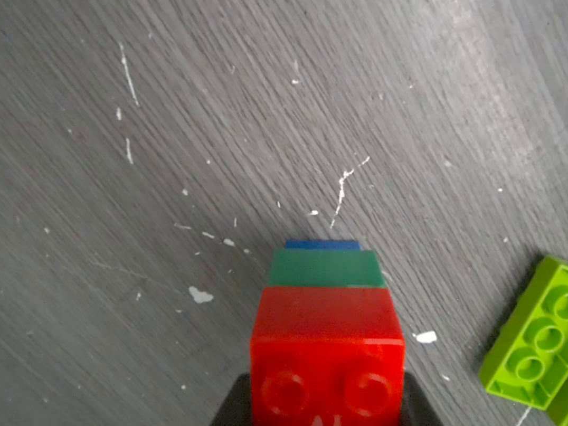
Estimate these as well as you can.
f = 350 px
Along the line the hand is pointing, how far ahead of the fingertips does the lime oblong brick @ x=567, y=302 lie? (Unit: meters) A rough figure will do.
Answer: Roughly 0.06 meters.
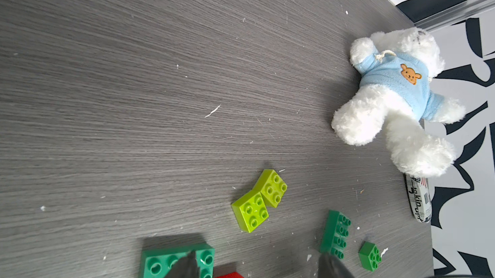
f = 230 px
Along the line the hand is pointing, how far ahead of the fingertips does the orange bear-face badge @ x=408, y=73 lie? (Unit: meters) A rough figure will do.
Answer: Roughly 0.34 meters.
